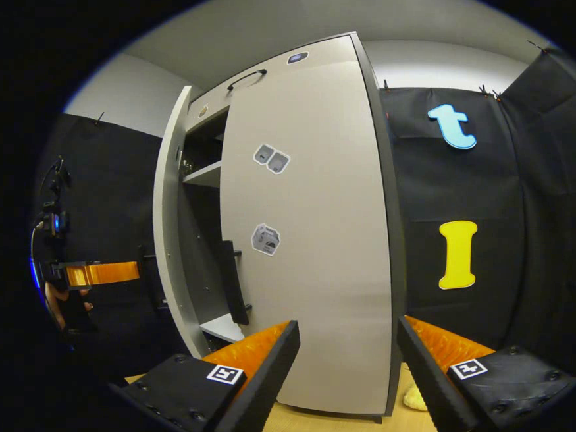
From where the camera sits, does the shelves at (203, 174) lie nearer than point (401, 280)? no
Say which is nearer to the lens: point (455, 278) or point (305, 378). Point (305, 378) is the nearer one.
What's the camera depth reading for point (416, 128)? Maybe 69.0 centimeters.
